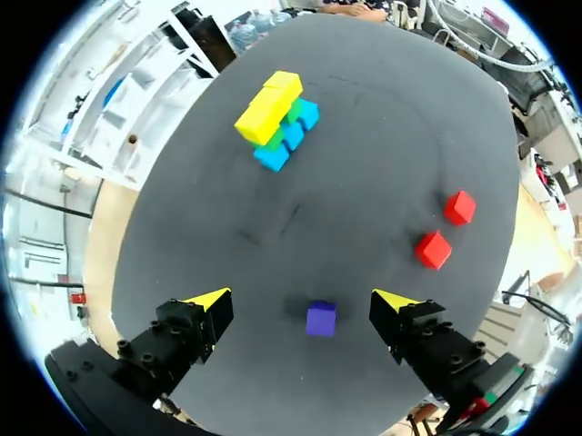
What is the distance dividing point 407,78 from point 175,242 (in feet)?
1.67

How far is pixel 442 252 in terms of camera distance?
0.17 m

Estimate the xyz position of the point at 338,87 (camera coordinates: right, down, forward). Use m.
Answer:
(0.065, -0.225, 0.258)

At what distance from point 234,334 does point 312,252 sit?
164 millimetres

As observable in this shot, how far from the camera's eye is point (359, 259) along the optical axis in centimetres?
21.3

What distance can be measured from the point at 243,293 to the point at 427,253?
0.23 metres

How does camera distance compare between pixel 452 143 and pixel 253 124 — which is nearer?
pixel 253 124

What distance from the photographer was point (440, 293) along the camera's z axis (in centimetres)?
18.2

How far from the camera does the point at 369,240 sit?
0.21 m

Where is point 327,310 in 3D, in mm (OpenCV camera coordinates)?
(29, 93, 185)

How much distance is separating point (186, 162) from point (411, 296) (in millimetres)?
410

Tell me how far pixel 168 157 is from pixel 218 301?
363 millimetres

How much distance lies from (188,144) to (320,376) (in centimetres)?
44.4

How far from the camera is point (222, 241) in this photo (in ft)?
0.83

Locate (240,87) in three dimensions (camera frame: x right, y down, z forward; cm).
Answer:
(-12.0, -27.2, 30.3)

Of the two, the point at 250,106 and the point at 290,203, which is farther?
the point at 290,203

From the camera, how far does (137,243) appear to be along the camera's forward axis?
0.30 m

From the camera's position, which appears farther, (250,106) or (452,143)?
(452,143)

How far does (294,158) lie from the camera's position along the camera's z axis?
0.823ft

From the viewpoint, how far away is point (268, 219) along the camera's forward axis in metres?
0.24

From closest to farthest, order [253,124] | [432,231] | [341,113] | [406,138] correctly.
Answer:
1. [253,124]
2. [432,231]
3. [406,138]
4. [341,113]

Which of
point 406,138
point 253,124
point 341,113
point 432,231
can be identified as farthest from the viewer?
point 341,113

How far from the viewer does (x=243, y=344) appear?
0.22 m
